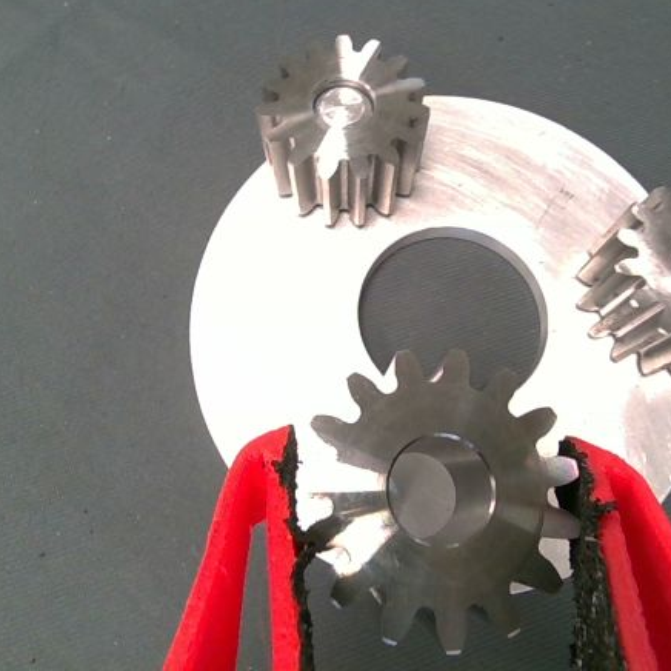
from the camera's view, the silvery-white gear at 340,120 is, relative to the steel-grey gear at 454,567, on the left.
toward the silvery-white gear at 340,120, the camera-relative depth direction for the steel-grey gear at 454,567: farther
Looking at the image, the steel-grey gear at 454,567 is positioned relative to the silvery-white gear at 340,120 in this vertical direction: down.
